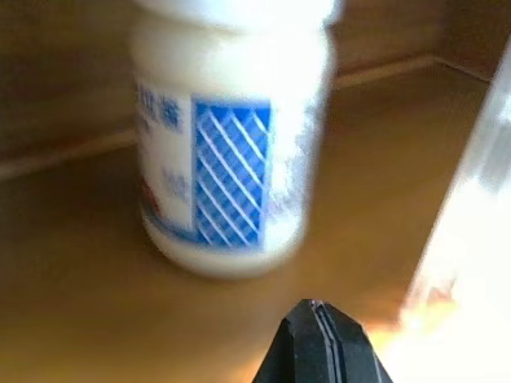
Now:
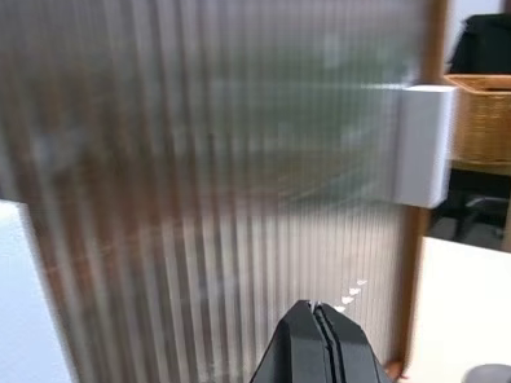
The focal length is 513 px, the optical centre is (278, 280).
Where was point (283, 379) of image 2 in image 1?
on the gripper
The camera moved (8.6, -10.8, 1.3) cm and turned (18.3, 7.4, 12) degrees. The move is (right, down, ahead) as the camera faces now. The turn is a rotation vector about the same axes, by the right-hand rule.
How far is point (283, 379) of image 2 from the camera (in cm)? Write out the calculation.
Same point in image 1: it moves with the camera, so can't triangulate
Depth by eye ≈ 8.1 cm
